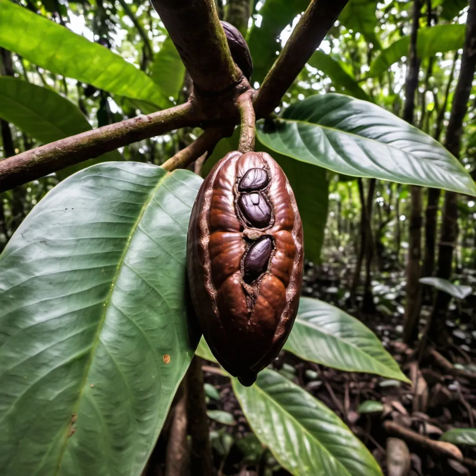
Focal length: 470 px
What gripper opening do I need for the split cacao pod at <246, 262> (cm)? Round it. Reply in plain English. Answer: The width of the split cacao pod at <246, 262> is 9 centimeters.
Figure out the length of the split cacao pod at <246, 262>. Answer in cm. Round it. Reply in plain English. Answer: The span of the split cacao pod at <246, 262> along its longest direction is 18 centimeters.
